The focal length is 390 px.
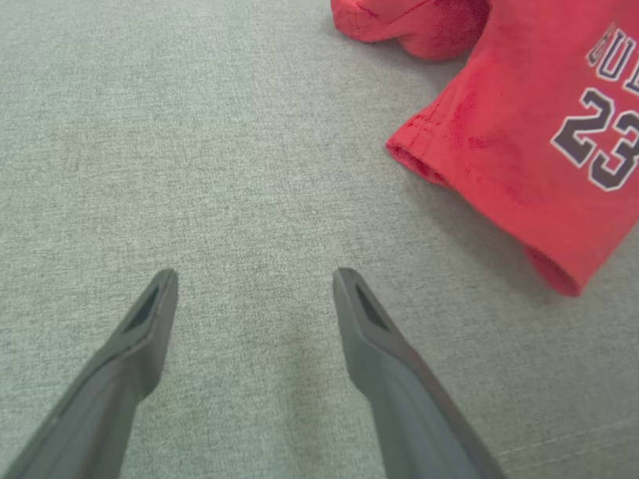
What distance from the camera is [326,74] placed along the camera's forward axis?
0.225 m

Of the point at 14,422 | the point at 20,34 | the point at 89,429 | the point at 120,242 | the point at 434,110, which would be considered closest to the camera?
the point at 89,429

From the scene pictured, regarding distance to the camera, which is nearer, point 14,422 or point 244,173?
point 14,422

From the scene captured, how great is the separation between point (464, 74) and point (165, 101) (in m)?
0.142

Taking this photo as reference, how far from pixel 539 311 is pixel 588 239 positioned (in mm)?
34

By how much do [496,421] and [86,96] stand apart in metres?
0.231

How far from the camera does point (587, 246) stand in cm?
16.4

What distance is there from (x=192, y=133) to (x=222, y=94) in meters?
0.034

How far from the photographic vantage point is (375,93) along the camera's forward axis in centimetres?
22.1

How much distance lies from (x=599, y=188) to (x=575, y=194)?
10mm

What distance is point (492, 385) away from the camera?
0.469 ft

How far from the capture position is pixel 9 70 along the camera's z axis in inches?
7.40

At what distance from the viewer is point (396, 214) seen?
0.172 metres

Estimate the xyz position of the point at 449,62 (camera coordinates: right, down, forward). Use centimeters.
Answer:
(7.7, -10.6, 25.0)

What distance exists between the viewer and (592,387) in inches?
5.95

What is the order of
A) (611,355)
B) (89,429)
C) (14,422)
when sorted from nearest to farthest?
(89,429), (14,422), (611,355)

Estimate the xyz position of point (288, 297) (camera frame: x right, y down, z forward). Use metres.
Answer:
(-0.012, 0.022, 0.141)

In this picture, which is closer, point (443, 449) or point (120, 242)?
point (443, 449)

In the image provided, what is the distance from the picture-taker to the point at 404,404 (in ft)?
0.225

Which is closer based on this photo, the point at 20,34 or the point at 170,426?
the point at 170,426

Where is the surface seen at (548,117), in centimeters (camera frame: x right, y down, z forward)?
(9.3, -5.0, 17.5)

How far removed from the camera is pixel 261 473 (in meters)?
0.112

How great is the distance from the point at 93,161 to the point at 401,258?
0.139m
